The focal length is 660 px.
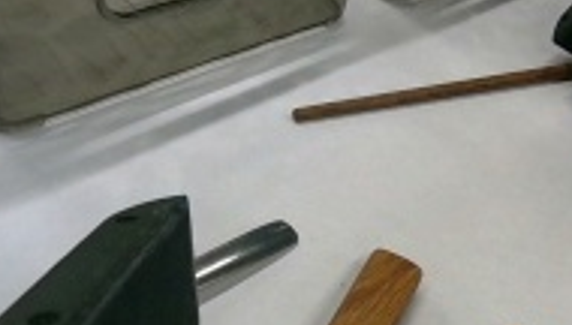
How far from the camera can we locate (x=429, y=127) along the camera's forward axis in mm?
245

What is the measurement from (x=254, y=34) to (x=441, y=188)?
9.1 centimetres

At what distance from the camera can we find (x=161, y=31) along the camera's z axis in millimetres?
219

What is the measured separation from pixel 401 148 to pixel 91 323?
0.578 feet

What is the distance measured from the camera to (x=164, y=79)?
23.9 centimetres

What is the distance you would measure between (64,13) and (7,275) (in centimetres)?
7.2

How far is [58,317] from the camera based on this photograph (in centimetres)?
6.9

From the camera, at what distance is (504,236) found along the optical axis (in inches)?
8.23

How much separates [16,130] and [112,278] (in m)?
0.149

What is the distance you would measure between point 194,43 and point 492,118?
11.8 cm

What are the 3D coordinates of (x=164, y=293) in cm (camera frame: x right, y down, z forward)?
(-1.5, 1.7, 8.8)

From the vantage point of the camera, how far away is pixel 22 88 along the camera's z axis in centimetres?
20.0

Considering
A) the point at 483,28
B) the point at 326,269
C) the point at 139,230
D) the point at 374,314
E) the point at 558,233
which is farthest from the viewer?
the point at 483,28

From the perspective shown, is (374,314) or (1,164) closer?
(374,314)

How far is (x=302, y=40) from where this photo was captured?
0.272 m

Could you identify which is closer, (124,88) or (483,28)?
(124,88)

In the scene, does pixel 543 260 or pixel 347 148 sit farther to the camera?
pixel 347 148

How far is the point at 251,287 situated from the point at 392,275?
0.039 meters

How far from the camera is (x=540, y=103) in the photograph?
26.8 centimetres

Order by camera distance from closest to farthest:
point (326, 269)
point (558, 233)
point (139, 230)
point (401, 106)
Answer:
1. point (139, 230)
2. point (326, 269)
3. point (558, 233)
4. point (401, 106)

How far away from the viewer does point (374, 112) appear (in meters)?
0.246

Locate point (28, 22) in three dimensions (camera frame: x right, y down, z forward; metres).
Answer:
(-0.067, -0.037, 0.187)

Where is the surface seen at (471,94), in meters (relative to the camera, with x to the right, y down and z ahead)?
(0.077, -0.028, 0.265)
